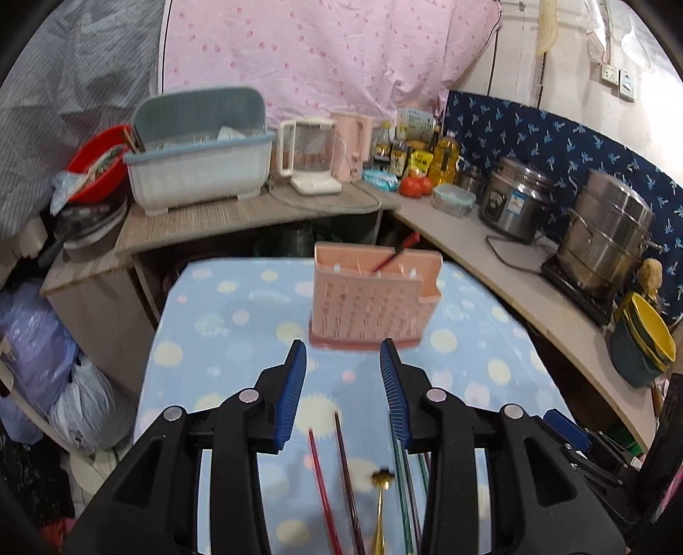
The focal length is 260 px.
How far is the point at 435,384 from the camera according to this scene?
1.175ft

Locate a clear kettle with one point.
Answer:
[309, 160]

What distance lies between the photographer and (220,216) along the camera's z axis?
57.9cm

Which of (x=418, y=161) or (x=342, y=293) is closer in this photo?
(x=342, y=293)

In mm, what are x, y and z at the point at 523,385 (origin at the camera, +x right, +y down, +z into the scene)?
(326, 194, 359)

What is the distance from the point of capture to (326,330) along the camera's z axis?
0.378 meters

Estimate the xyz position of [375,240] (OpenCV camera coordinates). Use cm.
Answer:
(11.5, -12.9, 90.9)

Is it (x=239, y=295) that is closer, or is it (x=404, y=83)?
(x=239, y=295)

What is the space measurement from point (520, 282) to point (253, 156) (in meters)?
0.761

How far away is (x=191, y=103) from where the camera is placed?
54.2 centimetres

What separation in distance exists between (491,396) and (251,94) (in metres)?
0.909

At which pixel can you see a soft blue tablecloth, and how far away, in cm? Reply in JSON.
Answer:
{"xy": [222, 324], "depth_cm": 40.1}

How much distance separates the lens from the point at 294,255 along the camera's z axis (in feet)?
2.853

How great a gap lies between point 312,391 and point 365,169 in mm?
941

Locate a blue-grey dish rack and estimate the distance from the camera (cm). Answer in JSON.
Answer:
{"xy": [200, 167], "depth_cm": 52.8}

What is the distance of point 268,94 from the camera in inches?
28.13

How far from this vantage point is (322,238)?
89.0 centimetres

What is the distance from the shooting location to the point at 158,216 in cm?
55.2

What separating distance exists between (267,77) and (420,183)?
68.0 centimetres

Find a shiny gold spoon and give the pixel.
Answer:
[381,508]

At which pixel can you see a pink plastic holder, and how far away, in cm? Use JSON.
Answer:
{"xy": [373, 294], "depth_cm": 33.7}

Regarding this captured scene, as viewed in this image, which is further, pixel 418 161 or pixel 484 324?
pixel 418 161
